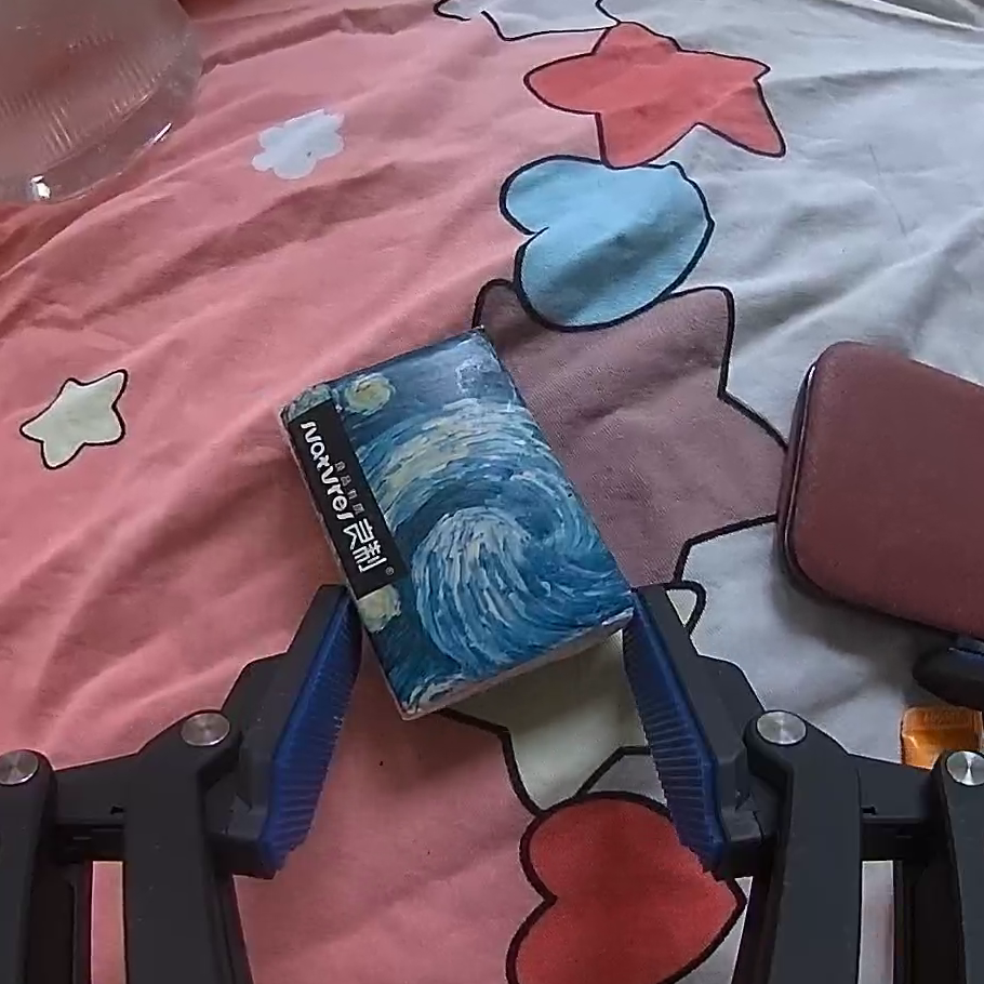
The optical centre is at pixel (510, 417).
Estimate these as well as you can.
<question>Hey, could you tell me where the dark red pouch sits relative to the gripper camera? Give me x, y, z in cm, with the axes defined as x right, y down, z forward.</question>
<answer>(10.0, 1.5, 11.9)</answer>
